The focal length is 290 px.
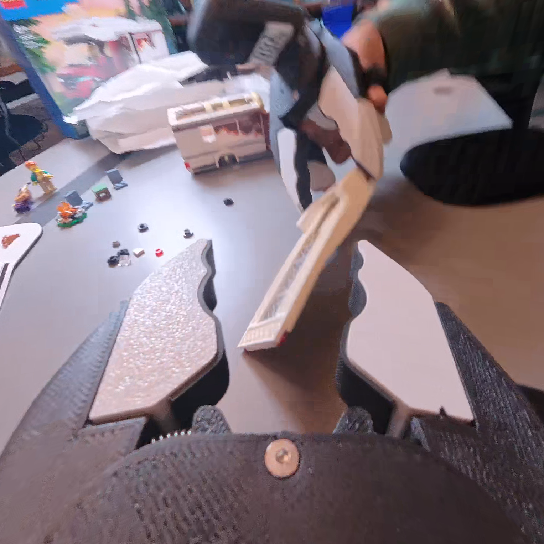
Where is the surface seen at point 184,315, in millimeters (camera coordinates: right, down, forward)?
(-25, 12, 86)

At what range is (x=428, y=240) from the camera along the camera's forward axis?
0.248 m

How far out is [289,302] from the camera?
0.166 metres

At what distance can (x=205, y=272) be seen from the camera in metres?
0.103

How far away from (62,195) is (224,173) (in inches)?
8.67

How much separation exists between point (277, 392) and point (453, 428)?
0.433ft

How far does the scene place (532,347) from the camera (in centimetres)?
17.3

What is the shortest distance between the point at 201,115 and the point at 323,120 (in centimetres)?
17.2

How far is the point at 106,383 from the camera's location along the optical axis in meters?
0.068

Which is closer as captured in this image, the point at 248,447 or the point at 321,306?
the point at 248,447

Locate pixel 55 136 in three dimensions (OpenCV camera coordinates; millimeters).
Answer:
(-1397, -884, 1893)

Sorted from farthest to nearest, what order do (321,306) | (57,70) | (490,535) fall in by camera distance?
1. (57,70)
2. (321,306)
3. (490,535)

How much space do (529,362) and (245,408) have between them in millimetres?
172

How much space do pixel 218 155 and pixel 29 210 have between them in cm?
25.2

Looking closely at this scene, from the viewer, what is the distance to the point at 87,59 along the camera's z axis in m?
0.504

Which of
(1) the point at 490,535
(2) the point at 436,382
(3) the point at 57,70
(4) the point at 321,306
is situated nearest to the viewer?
(1) the point at 490,535

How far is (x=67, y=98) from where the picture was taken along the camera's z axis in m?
0.511

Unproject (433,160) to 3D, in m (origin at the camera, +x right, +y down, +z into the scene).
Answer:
(0.179, -0.123, 0.304)

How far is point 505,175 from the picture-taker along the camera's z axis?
0.871 ft

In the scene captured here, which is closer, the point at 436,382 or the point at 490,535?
the point at 490,535

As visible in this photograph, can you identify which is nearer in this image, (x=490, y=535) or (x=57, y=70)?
(x=490, y=535)

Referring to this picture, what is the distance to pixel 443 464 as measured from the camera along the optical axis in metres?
0.049

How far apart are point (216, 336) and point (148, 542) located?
42 millimetres
